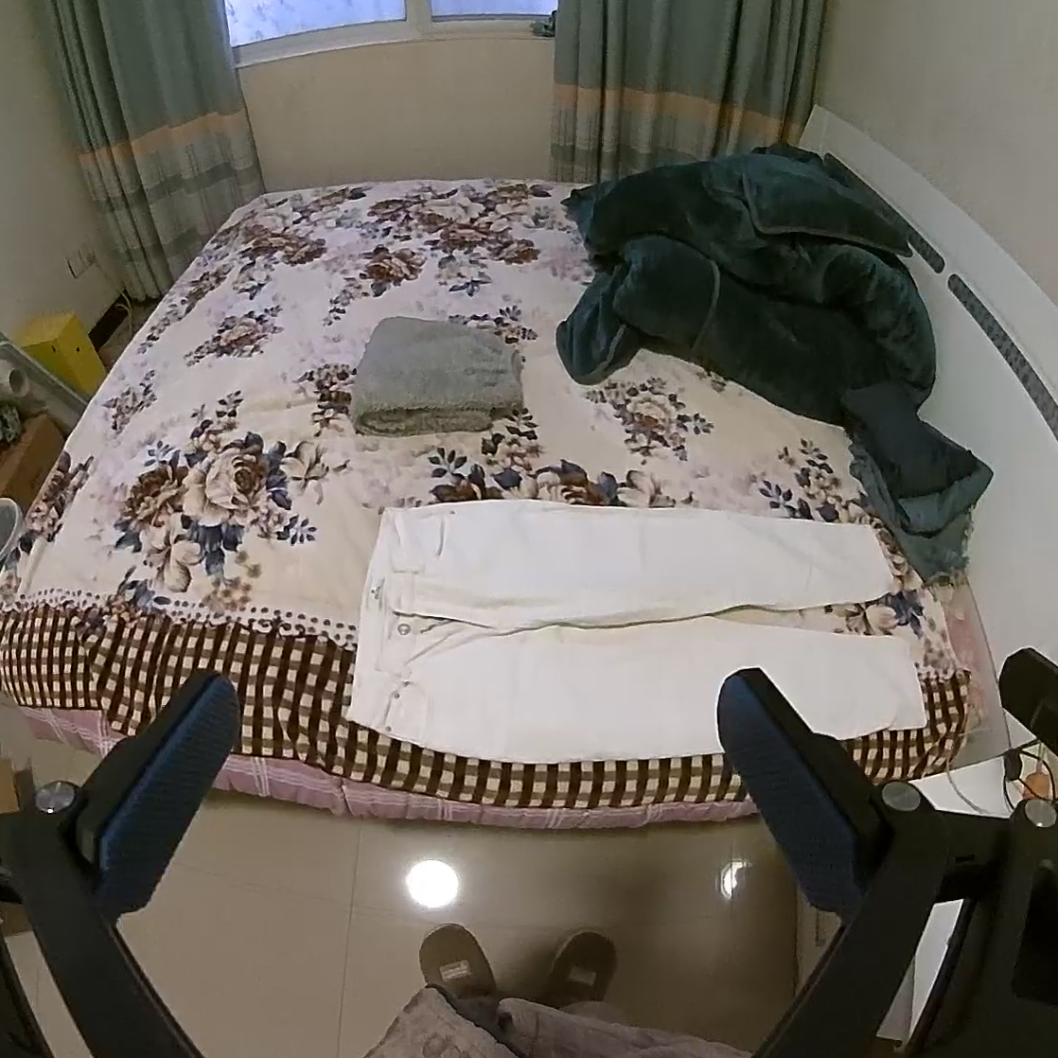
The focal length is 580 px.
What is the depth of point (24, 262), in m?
1.543
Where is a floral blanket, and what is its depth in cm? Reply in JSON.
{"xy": [201, 523], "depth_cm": 89.5}
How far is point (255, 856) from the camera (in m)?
0.949
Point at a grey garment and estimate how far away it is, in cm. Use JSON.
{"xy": [422, 374], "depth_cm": 99.2}
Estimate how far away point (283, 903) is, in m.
0.892
